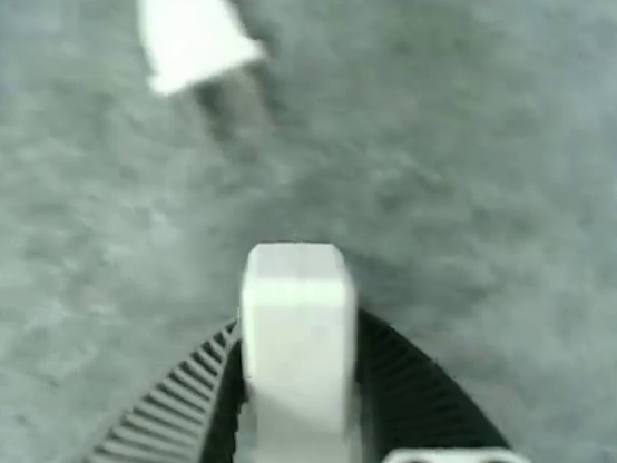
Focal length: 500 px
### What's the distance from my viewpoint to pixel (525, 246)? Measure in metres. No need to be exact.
Estimated at 0.14 metres.

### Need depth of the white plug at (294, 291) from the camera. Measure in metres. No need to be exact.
Depth: 0.10 metres.

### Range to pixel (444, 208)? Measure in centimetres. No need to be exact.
13 centimetres, roughly.

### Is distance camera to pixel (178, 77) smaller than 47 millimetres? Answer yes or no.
no

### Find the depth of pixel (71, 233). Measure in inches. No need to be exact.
Roughly 5 inches.

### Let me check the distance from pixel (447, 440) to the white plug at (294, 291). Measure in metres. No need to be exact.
It's about 0.04 metres.

